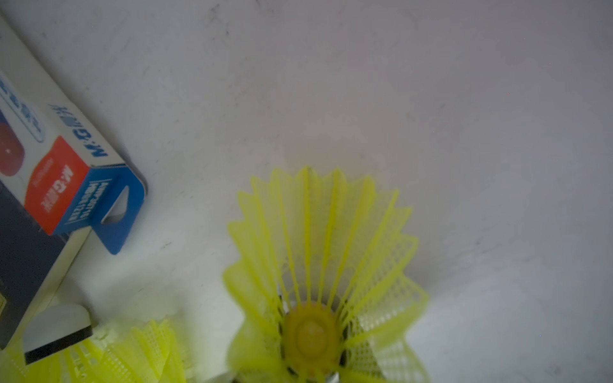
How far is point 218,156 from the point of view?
0.311 feet

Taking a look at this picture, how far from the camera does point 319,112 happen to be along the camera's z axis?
8.2 cm

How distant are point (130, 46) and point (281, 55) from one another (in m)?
0.068

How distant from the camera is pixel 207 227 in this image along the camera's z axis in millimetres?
104

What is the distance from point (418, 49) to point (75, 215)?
0.160 meters

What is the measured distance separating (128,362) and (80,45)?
0.159 meters

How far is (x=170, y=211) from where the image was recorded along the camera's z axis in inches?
4.18

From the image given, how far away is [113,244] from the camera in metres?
0.113

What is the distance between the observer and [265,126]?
0.088m

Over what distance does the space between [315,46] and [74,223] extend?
136 mm

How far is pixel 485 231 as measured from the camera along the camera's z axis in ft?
0.261

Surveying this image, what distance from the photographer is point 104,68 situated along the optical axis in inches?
3.79

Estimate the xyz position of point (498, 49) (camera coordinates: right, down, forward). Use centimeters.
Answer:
(6.0, -4.2, 6.8)

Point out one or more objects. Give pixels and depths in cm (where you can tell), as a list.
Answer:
- shuttlecock (318, 265)
- red-and-blue carton (65, 186): 9.3 cm

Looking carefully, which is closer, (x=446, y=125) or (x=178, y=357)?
(x=446, y=125)

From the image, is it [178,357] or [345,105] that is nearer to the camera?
[345,105]

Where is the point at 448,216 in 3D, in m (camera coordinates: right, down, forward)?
(0.053, 0.009, 0.081)
